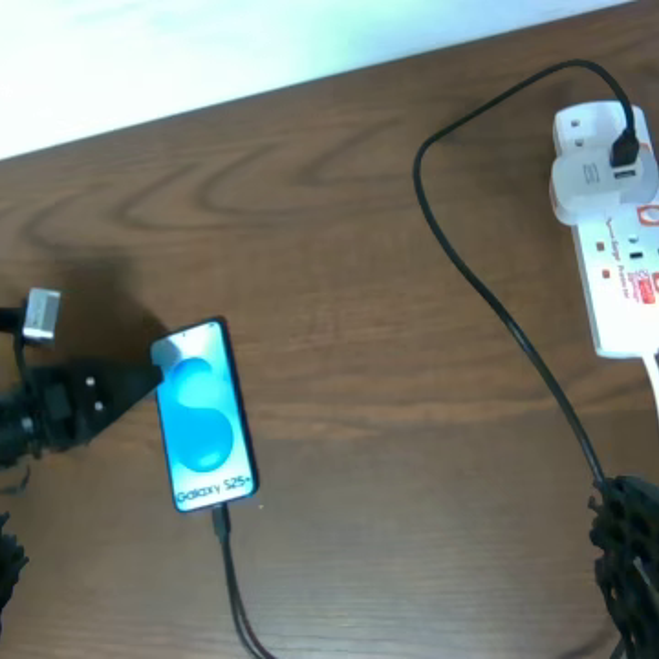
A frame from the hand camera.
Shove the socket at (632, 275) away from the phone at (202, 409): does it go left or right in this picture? right
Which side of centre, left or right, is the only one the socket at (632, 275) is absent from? left
